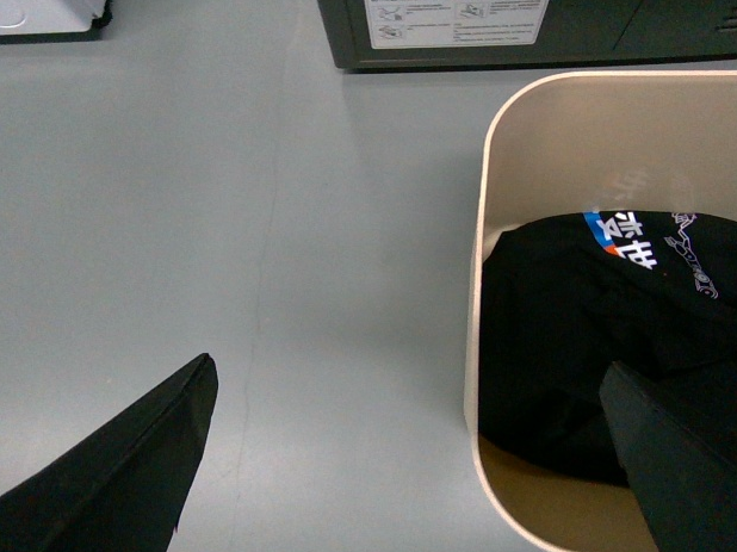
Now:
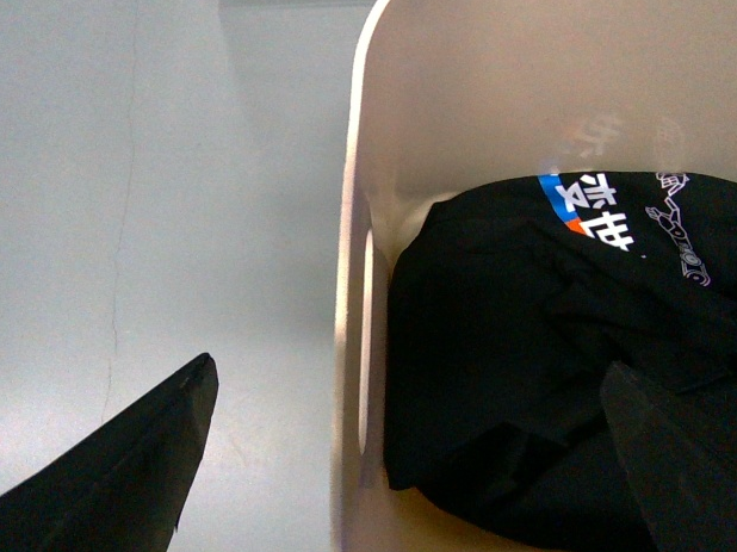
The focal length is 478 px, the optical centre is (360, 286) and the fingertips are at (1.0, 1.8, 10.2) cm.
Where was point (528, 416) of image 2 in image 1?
[572, 385]
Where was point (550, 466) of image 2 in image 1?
[590, 419]
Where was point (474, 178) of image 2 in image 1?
[534, 214]
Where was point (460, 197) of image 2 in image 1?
[523, 227]
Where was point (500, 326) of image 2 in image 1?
[554, 319]
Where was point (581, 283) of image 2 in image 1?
[616, 291]
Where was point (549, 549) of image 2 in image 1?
[585, 479]
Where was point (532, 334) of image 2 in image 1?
[578, 326]
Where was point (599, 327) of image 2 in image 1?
[628, 322]
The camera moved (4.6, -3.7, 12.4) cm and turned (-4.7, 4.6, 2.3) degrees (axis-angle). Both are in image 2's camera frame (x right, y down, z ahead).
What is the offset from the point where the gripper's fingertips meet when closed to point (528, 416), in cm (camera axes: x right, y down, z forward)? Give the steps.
In image 1: (572, 385)
Lens distortion: small
Without the rotation = (572, 385) rotated by (4.7, -4.6, -2.3) degrees = (528, 335)
Shift in y = 335 − 416 = -81 px
Pixels from centre = 335 − 286 = 49 px
Depth = (focal length × move down − pixels from centre × move ahead) ÷ shift = (478 × (-3.7) − 49 × 12.4) ÷ (-81) = (-1768.6 − 607.6) ÷ (-81) = -2376.2 ÷ (-81) = 29.3 cm
Right of the camera = (x − centre x) × depth ÷ focal length = (528 − 360) × 29.3 ÷ 478 = 10.3 cm
Down from the camera = (y − centre y) × depth ÷ focal length = (416 − 286) × 29.3 ÷ 478 = 8.0 cm
From the fingertips = (right, down, depth) − fingertips = (10.3, 8.0, 29.3) − (1.0, 1.8, 10.2) = (9.3, 6.2, 19.1) cm
Would closing now pinch that exact spot? no
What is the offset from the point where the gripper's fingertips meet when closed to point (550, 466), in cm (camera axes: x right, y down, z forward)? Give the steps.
In image 1: (590, 419)
Lens distortion: small
Without the rotation = (590, 419) rotated by (4.7, -4.6, -2.3) degrees = (545, 366)
Shift in y = 366 − 466 = -100 px
Pixels from centre = 366 − 286 = 80 px
Depth = (focal length × move down − pixels from centre × move ahead) ÷ shift = (478 × (-3.7) − 80 × 12.4) ÷ (-100) = (-1768.6 − 992) ÷ (-100) = -2760.6 ÷ (-100) = 27.6 cm
Right of the camera ≈ 11.1 cm
Down from the camera ≈ 10.5 cm
From the fingertips = (right, down, depth) − fingertips = (11.1, 10.5, 27.6) − (1.0, 1.8, 10.2) = (10.1, 8.7, 17.4) cm
Would closing now pinch that exact spot? no
